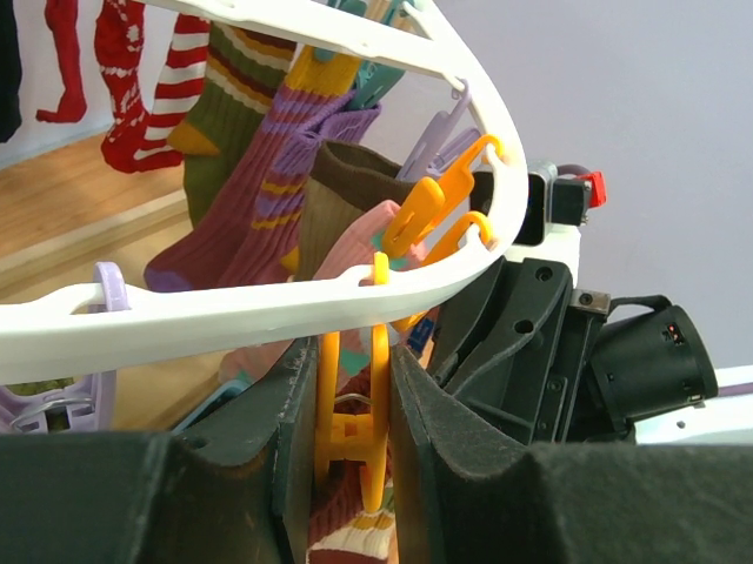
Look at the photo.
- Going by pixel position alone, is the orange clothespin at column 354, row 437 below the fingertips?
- Yes.
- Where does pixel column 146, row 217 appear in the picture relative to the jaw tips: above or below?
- In the picture, pixel column 146, row 217 is above the jaw tips.
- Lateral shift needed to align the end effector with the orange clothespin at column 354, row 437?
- The lateral offset of the orange clothespin at column 354, row 437 from the gripper fingertips is 0.1 centimetres right.
